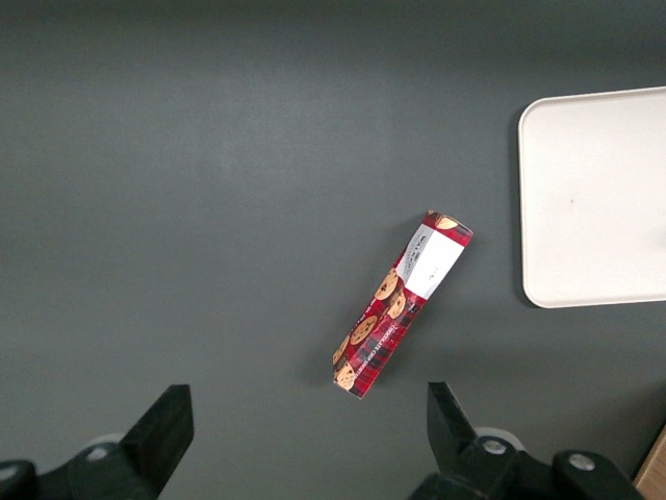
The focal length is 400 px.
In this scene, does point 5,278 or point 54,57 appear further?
point 5,278

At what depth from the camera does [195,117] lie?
20.86 inches

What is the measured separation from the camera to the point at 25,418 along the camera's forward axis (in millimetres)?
600

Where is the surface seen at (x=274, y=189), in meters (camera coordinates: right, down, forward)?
(-0.082, -0.088, 0.536)

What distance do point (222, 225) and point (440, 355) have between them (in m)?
0.347

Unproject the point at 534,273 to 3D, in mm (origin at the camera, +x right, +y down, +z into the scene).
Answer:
(261, 24, 529)

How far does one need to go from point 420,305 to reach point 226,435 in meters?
0.353

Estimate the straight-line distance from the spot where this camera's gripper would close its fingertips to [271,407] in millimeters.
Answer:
452

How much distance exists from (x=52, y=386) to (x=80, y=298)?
145mm

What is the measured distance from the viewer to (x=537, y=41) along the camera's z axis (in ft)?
1.626

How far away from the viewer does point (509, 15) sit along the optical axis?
494 mm

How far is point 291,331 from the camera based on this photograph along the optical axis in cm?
56.0

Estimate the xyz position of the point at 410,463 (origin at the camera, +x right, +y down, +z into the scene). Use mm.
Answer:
(107, 297, 576)

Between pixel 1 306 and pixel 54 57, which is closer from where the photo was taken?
pixel 54 57

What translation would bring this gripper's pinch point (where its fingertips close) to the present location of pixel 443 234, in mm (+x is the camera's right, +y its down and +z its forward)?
(132, -75, 286)

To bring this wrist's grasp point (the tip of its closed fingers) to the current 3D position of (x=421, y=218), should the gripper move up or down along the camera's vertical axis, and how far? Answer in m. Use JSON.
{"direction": "up", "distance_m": 0.101}

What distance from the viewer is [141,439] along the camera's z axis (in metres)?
0.113

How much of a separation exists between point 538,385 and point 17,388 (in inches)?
29.56

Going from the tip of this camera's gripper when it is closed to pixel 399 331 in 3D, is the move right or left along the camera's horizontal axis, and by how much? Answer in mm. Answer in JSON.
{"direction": "right", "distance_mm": 84}

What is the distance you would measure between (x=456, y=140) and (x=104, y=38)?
0.476 meters

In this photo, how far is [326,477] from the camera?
58.6 cm

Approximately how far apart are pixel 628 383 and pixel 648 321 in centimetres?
8.9

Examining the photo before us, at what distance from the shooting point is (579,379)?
546 mm

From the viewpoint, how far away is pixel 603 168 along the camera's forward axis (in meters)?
0.508
